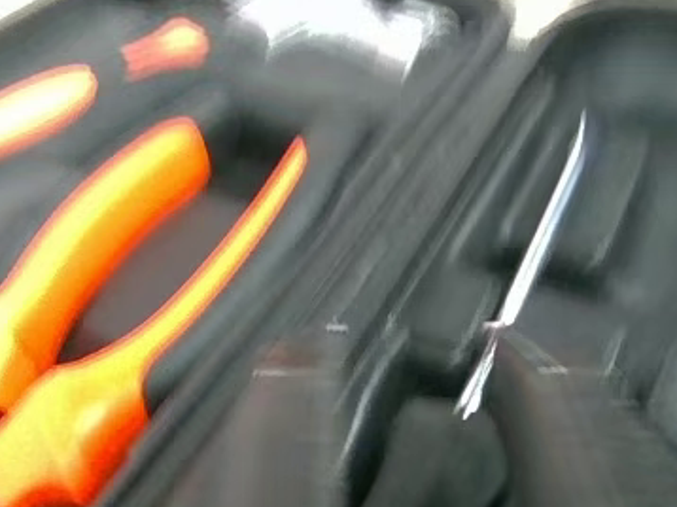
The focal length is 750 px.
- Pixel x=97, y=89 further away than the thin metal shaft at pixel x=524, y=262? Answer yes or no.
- Yes.
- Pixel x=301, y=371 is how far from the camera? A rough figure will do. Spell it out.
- Eight centimetres.
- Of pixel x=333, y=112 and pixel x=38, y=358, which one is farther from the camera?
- Pixel x=333, y=112.
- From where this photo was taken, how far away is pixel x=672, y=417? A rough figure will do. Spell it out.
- Ten centimetres.
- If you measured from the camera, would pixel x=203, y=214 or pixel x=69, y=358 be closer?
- Pixel x=69, y=358.
